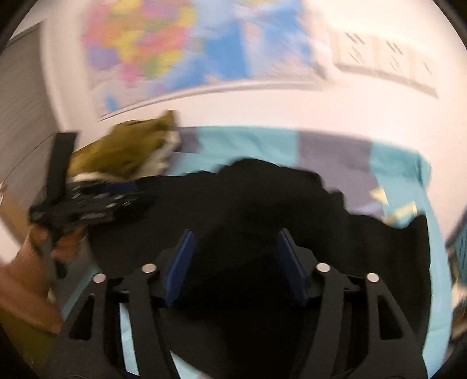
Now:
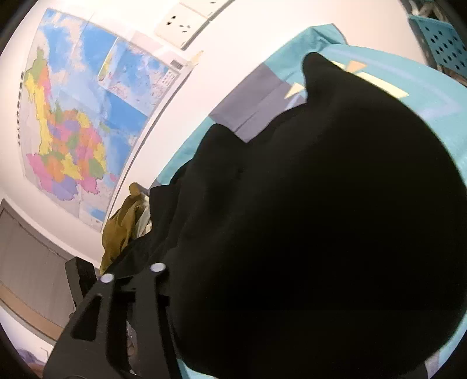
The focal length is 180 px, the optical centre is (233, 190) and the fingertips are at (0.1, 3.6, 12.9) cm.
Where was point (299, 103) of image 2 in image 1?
[377, 216]
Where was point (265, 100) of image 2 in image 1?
[352, 173]
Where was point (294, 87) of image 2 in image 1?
[380, 192]
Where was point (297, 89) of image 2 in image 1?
[382, 198]
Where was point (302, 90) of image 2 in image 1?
[385, 204]
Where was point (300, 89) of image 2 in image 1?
[384, 200]
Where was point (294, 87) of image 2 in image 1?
[380, 191]
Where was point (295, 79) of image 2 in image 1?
[382, 181]
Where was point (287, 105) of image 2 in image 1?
[365, 204]
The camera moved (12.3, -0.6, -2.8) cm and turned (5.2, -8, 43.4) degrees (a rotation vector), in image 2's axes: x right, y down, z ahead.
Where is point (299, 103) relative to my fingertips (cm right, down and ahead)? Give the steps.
Match in image 1: (377, 216)
Lens distortion: too large to triangulate
Depth ≈ 19.8 cm
Right of the camera ≈ 8.3 cm
Down from the camera ≈ -11.0 cm
Offset = (right, down, depth) - fingertips = (8.3, -11.0, 19.8) - (0.1, 3.6, 12.9) = (8.2, -14.6, 6.9) cm
Between the fingers? no
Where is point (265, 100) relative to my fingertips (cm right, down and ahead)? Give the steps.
Match in image 1: (352, 173)
Lens distortion: too large to triangulate
Depth ≈ 28.4 cm
Right of the camera ≈ 5.6 cm
Down from the camera ≈ -15.8 cm
Offset = (right, down, depth) - fingertips = (5.6, -15.8, 28.4) - (0.1, 3.6, 12.9) = (5.5, -19.4, 15.5) cm
Between the fingers? no
